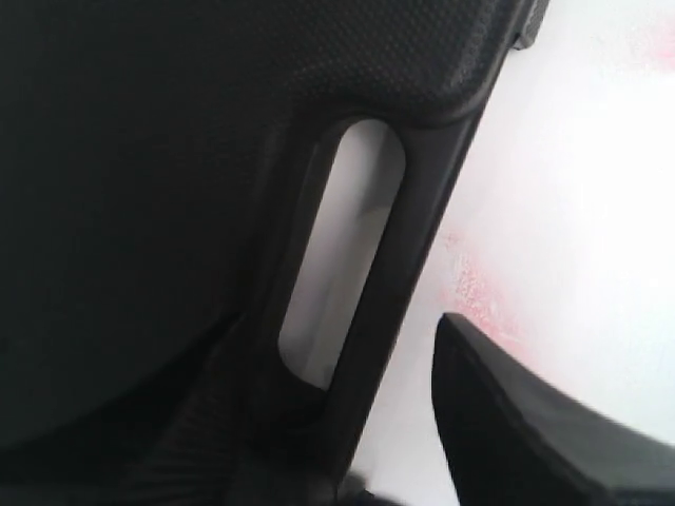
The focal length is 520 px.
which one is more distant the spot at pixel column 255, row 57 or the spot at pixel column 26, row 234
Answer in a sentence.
Of the spot at pixel column 255, row 57 and the spot at pixel column 26, row 234, the one with the larger depth is the spot at pixel column 26, row 234.
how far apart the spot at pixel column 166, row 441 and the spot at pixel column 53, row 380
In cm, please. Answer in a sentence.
From the spot at pixel column 166, row 441 to the spot at pixel column 53, row 380 it is 12 cm.
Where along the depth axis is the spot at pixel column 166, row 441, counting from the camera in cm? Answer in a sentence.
In this image, the depth of the spot at pixel column 166, row 441 is roughly 7 cm.
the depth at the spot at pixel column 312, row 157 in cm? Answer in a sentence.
The scene depth at the spot at pixel column 312, row 157 is 15 cm.
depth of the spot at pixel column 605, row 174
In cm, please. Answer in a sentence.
The photo places the spot at pixel column 605, row 174 at a depth of 17 cm.
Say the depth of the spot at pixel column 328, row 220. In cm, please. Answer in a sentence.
Judging by eye, the spot at pixel column 328, row 220 is 19 cm from the camera.
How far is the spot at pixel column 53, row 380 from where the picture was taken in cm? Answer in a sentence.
From where the picture was taken, the spot at pixel column 53, row 380 is about 16 cm away.
